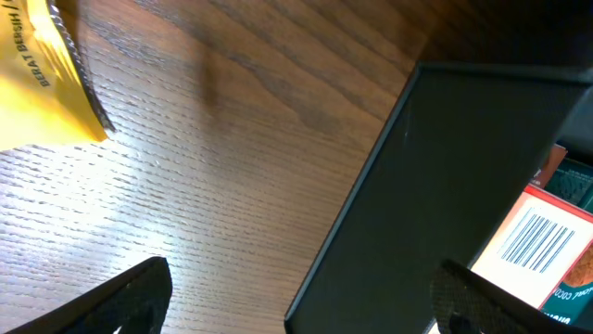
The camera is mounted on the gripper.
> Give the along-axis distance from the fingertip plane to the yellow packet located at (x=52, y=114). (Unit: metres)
Around 0.036 m.
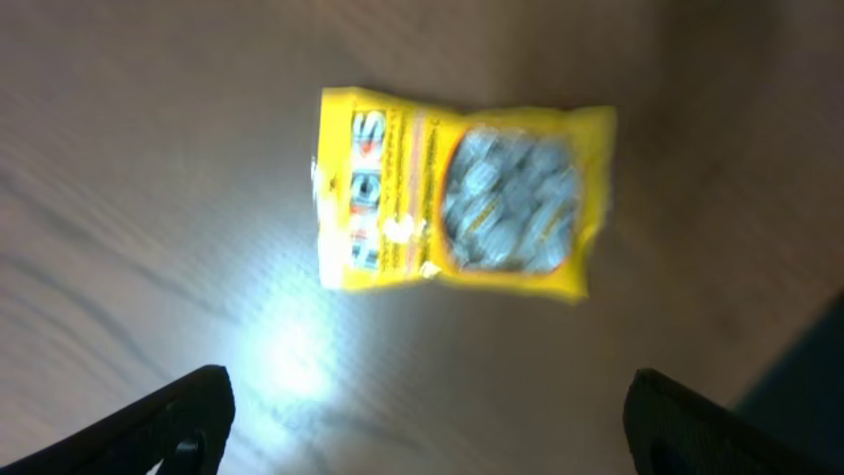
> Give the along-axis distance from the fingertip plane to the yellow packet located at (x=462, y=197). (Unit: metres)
Around 0.153 m.
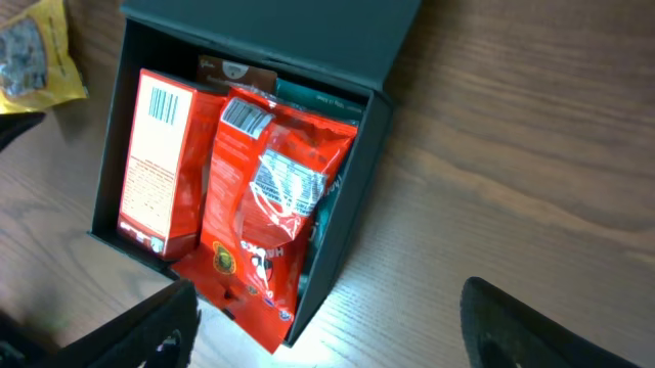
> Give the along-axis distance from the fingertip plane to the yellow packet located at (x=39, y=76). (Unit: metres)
Around 0.293 m.
